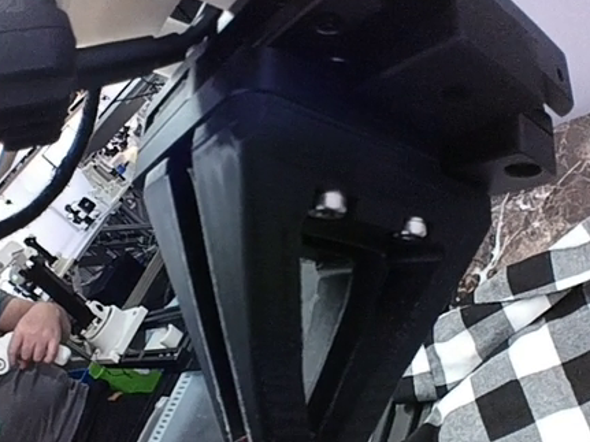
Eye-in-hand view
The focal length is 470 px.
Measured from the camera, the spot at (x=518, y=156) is 3.3 in away.
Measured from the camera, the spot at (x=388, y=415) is 16.6 in away.
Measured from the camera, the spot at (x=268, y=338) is 3.1 in away.
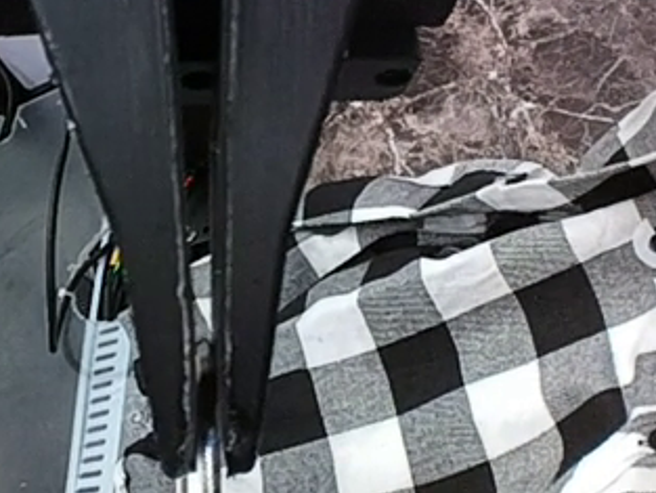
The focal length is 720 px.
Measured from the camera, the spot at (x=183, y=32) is 5.1 in away.
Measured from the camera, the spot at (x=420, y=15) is 5.3 in away.
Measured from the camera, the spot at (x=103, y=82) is 3.3 in away.
